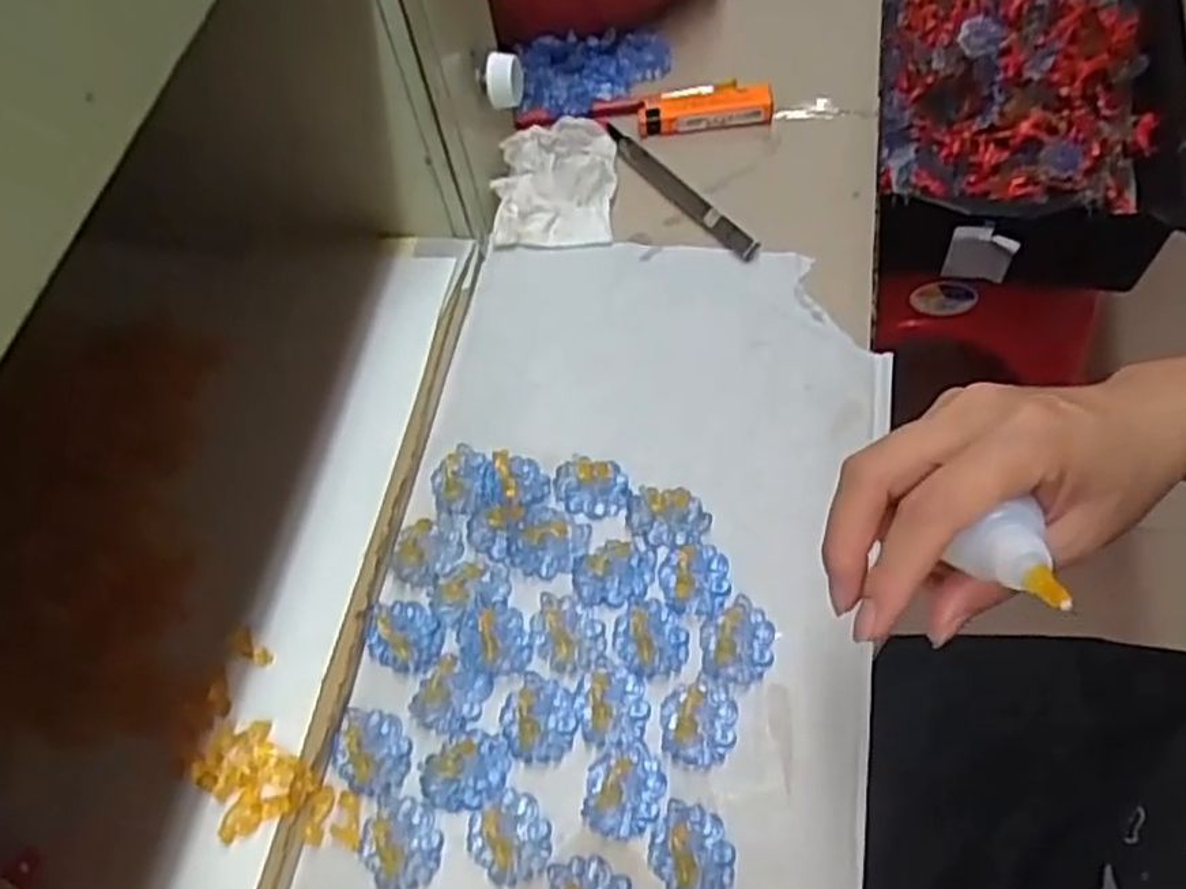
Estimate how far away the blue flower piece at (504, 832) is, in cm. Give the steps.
Edge pixels: (509, 788), (509, 888)
Actual size across the line of sight ≈ 3.9 cm
Size in pixels = 888 - 788 = 100 px
Focal length ≈ 860 px
Depth = focal length × actual size / size in pixels = 860 × 3.9 / 100 = 33.5 cm
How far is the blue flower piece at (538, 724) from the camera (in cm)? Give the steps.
Edge pixels: (535, 673), (535, 765)
Actual size across the line of sight ≈ 3.8 cm
Size in pixels = 765 - 673 = 92 px
Depth = focal length × actual size / size in pixels = 860 × 3.8 / 92 = 35.5 cm
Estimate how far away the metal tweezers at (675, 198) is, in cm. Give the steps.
Edge pixels: (605, 132), (755, 258)
Actual size across the line of sight ≈ 11.3 cm
Size in pixels = √((755 - 605)² + (258 - 132)²) = 196 px
Depth = focal length × actual size / size in pixels = 860 × 11.3 / 196 = 49.6 cm
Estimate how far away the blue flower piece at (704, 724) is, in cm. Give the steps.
Edge pixels: (702, 678), (702, 770)
Actual size across the line of sight ≈ 3.8 cm
Size in pixels = 770 - 678 = 92 px
Depth = focal length × actual size / size in pixels = 860 × 3.8 / 92 = 35.5 cm
